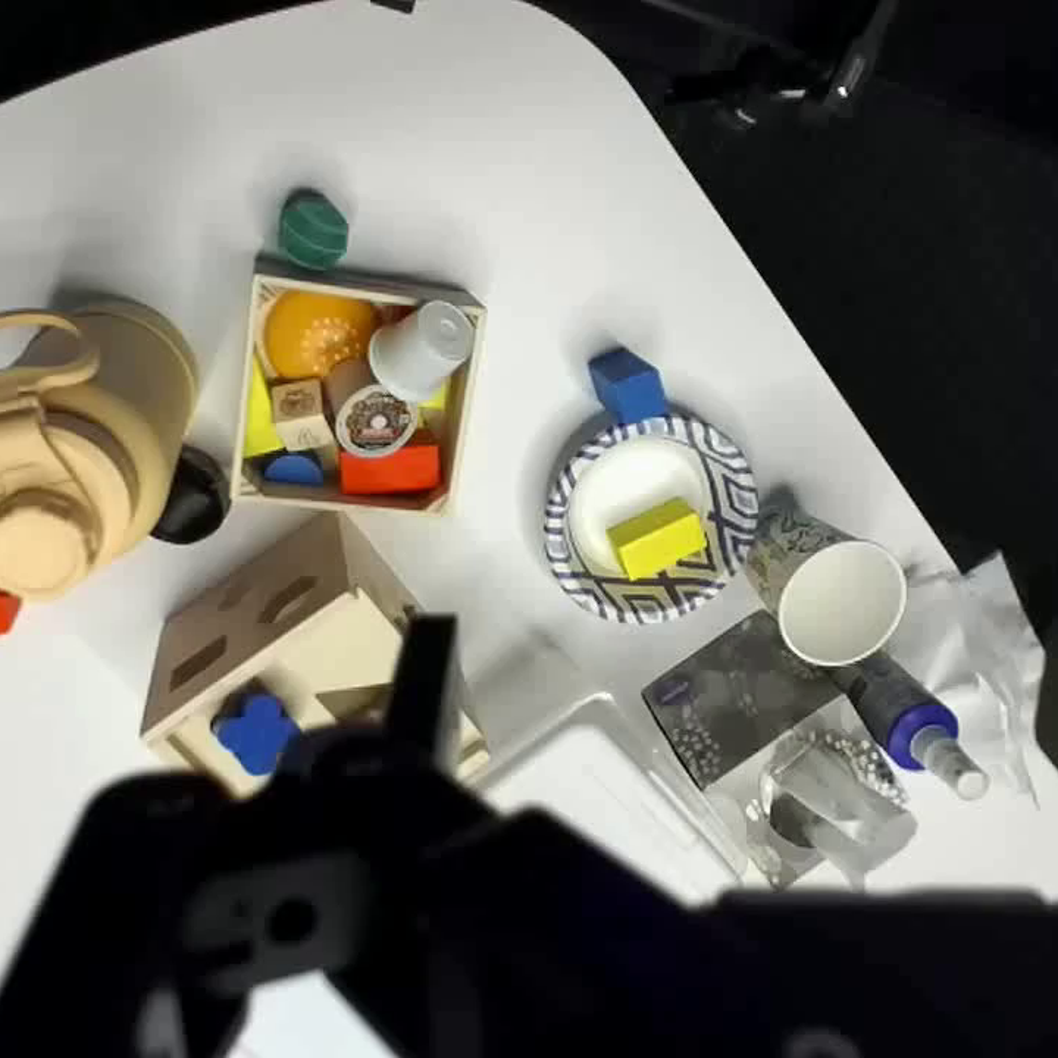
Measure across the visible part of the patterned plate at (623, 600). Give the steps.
True size ≈ 15.7 cm
Edges: (543, 546), (757, 497)
Size in pixels = √((757 - 543)² + (546 - 497)²) = 220 px
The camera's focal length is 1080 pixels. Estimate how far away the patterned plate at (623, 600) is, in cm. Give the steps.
Distance = focal length × true size / size in pixels = 1080 × 15.7 / 220 = 77.1 cm
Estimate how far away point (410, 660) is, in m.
0.140
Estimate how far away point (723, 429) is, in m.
0.750
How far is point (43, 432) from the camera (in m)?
0.413
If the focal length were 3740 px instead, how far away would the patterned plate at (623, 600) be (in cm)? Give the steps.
Distance = focal length × true size / size in pixels = 3740 × 15.7 / 220 = 266.9 cm
